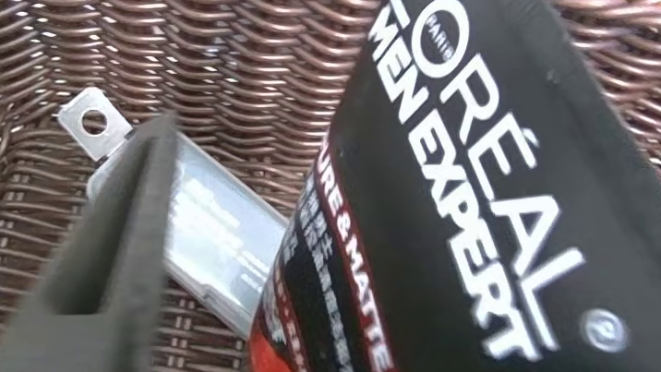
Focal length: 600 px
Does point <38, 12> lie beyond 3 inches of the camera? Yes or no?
yes
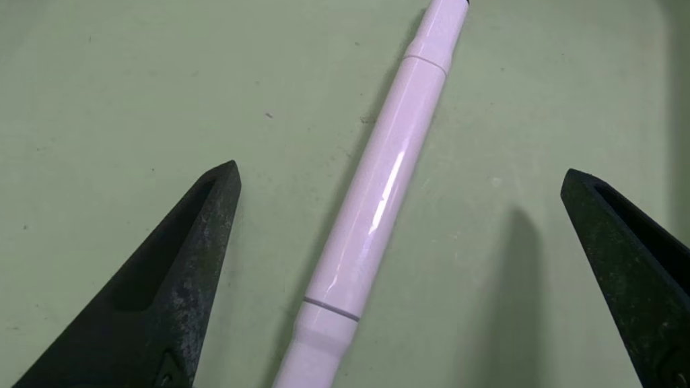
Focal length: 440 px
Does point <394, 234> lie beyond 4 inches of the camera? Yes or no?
yes
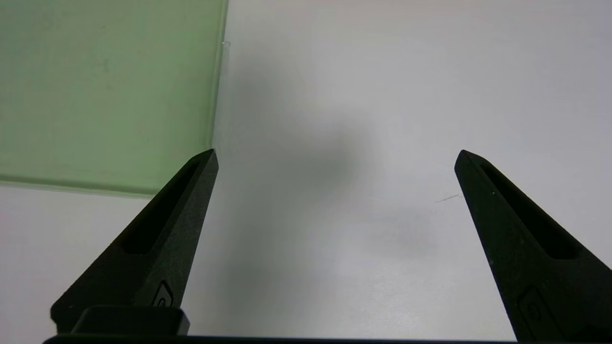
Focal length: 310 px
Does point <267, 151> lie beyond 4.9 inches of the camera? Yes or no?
yes
